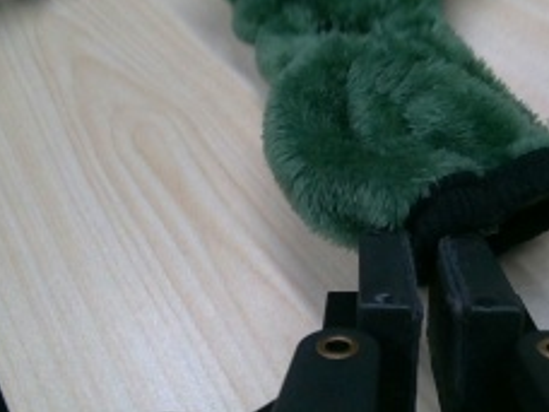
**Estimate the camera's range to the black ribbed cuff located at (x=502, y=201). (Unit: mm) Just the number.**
88

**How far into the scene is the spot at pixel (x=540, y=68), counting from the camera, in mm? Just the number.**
142

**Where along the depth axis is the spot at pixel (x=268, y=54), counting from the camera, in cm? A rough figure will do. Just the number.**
17

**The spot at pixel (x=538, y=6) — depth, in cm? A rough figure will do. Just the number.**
15

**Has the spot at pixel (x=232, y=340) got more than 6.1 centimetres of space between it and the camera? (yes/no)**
yes

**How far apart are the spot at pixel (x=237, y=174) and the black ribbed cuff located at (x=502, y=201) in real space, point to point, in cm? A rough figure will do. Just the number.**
9

